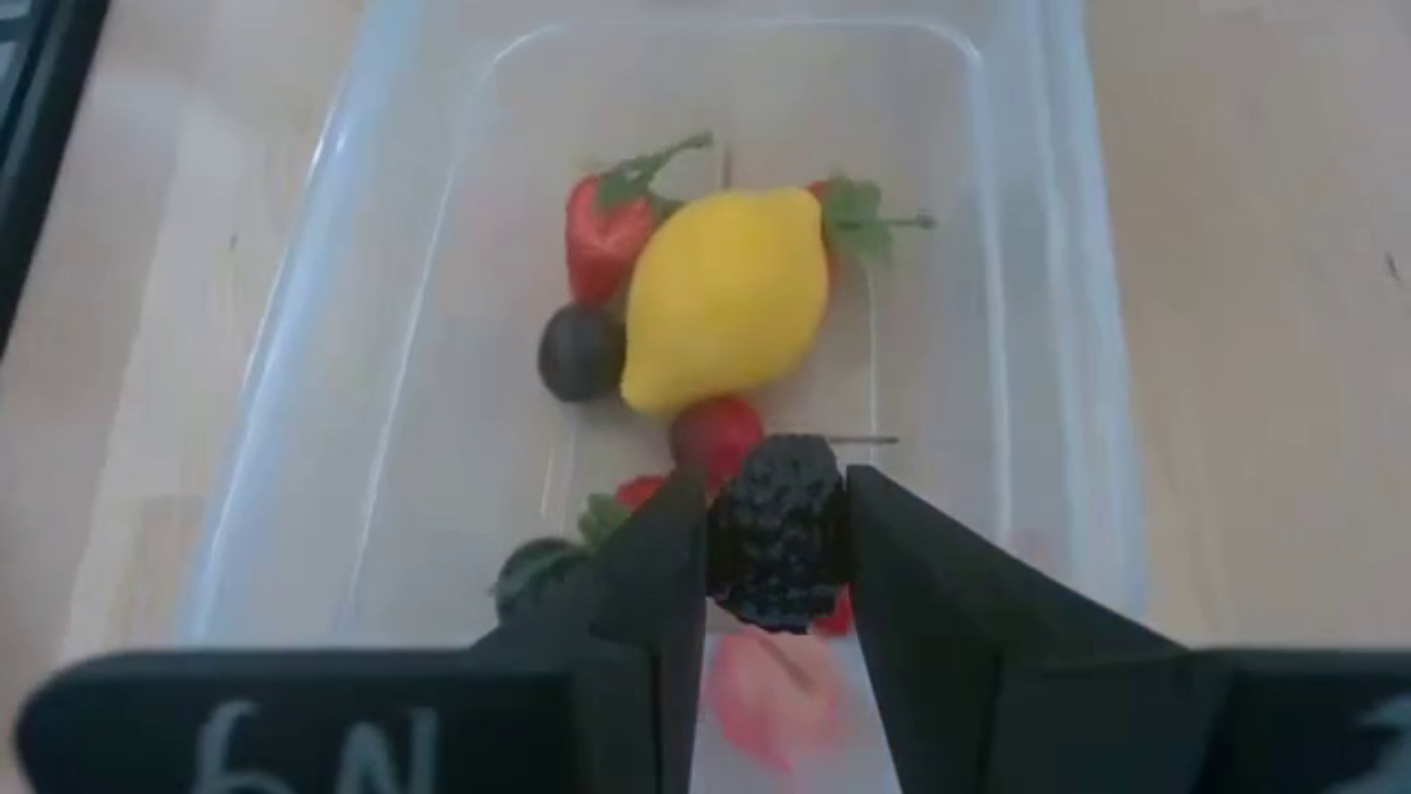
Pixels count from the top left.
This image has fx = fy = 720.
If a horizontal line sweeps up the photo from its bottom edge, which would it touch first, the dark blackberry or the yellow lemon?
the dark blackberry
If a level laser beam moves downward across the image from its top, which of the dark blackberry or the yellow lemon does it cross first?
the yellow lemon
